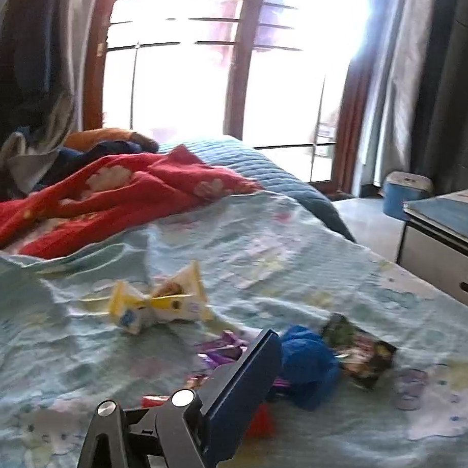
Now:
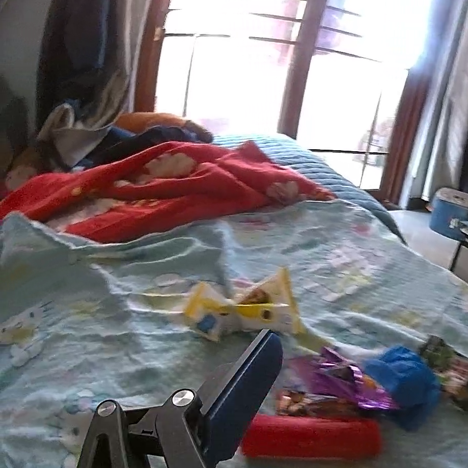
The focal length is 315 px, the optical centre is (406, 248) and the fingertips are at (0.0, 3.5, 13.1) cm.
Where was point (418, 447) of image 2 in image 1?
[316, 427]
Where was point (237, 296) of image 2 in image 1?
[153, 291]
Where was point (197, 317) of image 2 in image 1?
[120, 313]
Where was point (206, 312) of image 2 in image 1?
[126, 309]
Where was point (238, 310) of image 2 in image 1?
[152, 303]
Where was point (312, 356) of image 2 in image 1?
[215, 341]
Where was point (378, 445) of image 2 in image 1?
[269, 425]
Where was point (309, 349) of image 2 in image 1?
[215, 335]
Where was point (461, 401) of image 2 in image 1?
[363, 379]
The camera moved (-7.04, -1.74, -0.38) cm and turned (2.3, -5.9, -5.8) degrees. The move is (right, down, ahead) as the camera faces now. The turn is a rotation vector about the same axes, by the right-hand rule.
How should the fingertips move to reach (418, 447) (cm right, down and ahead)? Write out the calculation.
Match in image 1: (316, 427)
Lens distortion: too large to triangulate
Depth by eye ≈ 20.7 cm
Right of the camera ≈ 1.0 cm
Down from the camera ≈ 15.3 cm
Offset = (right, down, depth) - fingertips = (1.0, 15.3, 20.7) - (0.0, 3.5, 13.1) = (1.0, 11.8, 7.6) cm
Between the fingers? no
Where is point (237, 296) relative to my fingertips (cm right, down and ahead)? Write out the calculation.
Match in image 1: (153, 291)
Lens distortion: too large to triangulate
Depth by eye ≈ 26.2 cm
Right of the camera ≈ -15.9 cm
Down from the camera ≈ 4.5 cm
Offset = (right, down, depth) - fingertips = (-15.9, 4.5, 26.2) - (0.0, 3.5, 13.1) = (-15.9, 1.0, 13.1) cm
Between the fingers? no
